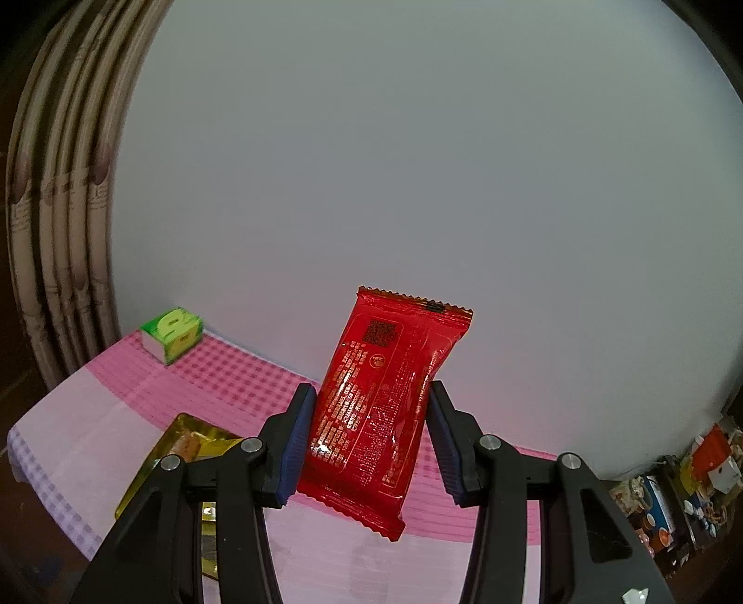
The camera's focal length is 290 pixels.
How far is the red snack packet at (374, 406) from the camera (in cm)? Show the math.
Physical size ~ 4.4 cm
Edge pixels: (320, 389), (423, 423)
Apparent size = sqrt((423 - 320)**2 + (423 - 389)**2) = 108 px
Depth = focal length * physical size / apparent size = 290 * 4.4 / 108 = 11.8 cm
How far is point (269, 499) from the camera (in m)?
0.061
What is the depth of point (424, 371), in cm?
11.8
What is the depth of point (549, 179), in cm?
40.3
